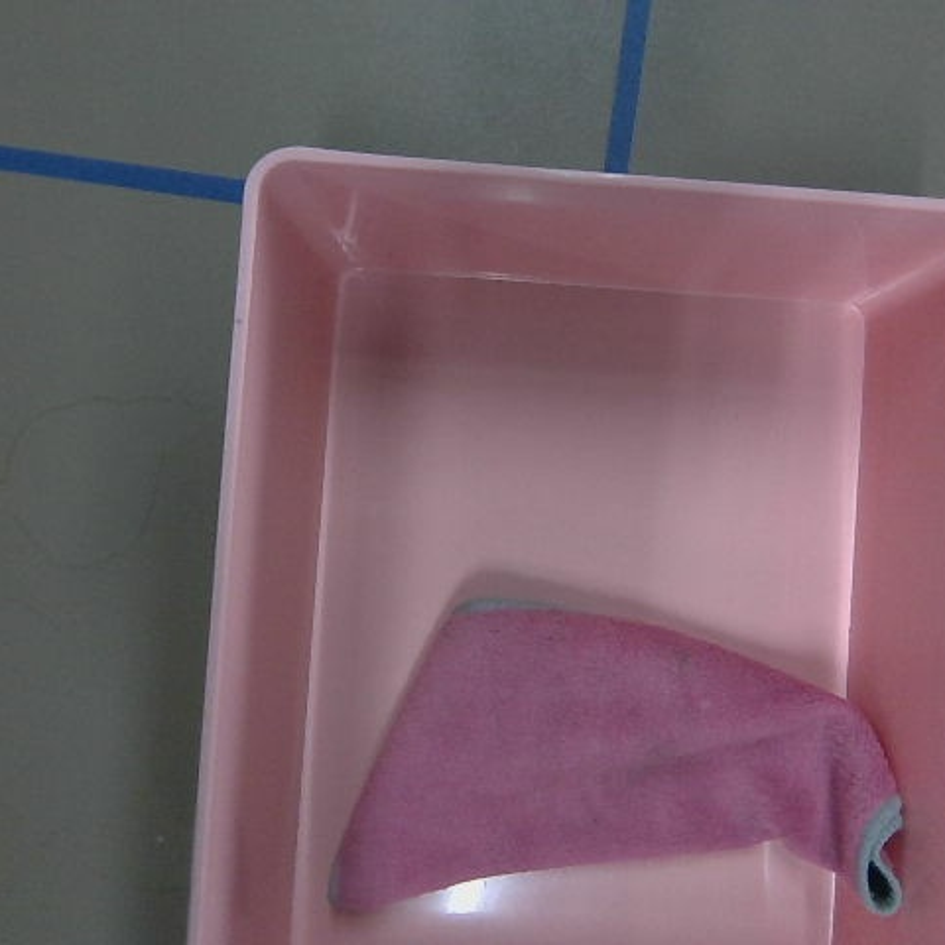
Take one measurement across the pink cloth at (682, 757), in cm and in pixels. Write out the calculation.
Actual size ≈ 19.4 cm
Edges: (379, 755), (885, 759)
Size in the image = √((885 − 379)² + (759 − 755)²) = 506 px
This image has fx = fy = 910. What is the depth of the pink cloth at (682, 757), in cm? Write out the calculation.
Distance from the camera = focal length × actual size / size in the image = 910 × 19.4 / 506 = 34.9 cm
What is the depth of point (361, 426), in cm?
37.5
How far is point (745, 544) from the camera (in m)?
0.380
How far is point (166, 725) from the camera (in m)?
0.372
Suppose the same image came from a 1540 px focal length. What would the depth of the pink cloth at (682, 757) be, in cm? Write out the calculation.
Distance from the camera = focal length × actual size / size in the image = 1540 × 19.4 / 506 = 59.0 cm
